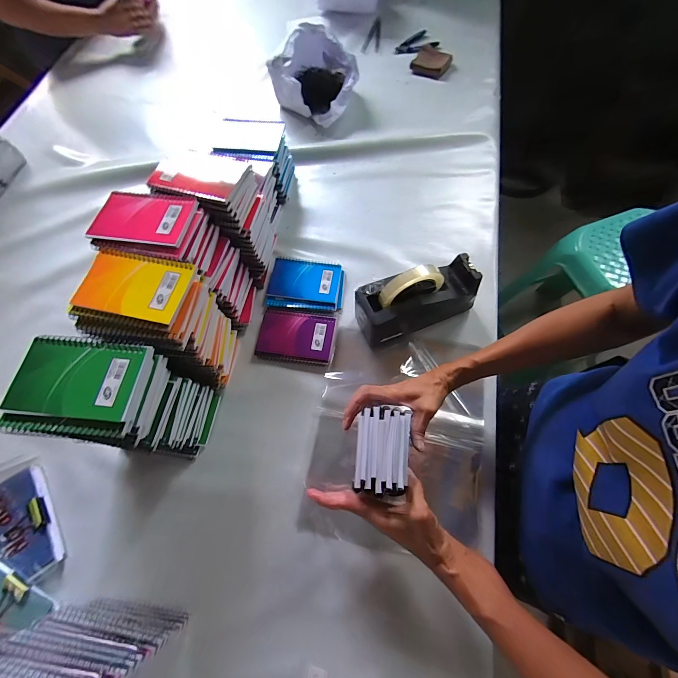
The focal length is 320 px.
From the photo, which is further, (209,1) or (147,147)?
(209,1)

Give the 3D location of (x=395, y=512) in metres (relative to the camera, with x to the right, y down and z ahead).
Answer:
(0.064, 0.196, 0.357)

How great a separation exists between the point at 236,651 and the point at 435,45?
140.3cm

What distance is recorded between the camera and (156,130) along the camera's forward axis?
84.6cm

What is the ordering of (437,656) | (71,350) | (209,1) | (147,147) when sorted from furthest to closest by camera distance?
1. (209,1)
2. (147,147)
3. (437,656)
4. (71,350)

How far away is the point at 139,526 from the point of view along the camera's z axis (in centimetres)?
45.6

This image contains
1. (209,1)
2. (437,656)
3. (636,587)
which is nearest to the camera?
(636,587)

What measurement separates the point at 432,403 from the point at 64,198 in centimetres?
94.0

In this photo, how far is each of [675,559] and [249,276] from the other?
59.9 cm

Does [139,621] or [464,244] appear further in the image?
[464,244]

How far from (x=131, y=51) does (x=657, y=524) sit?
61.63 inches

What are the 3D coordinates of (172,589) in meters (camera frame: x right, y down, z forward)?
(-0.226, 0.340, 0.427)

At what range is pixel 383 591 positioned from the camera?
0.430 m

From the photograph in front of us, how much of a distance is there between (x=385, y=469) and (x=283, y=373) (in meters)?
0.255

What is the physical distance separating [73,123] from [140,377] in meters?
0.939

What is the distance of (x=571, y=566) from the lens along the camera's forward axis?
0.323 m

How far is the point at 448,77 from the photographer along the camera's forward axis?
0.857 metres

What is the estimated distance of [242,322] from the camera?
1.873 ft

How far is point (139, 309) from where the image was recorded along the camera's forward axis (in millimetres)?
364

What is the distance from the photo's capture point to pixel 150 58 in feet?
3.396

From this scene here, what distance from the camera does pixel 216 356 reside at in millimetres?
484

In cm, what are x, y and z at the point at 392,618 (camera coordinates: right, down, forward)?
(7.1, 37.2, 42.0)

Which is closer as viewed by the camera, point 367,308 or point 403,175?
point 367,308
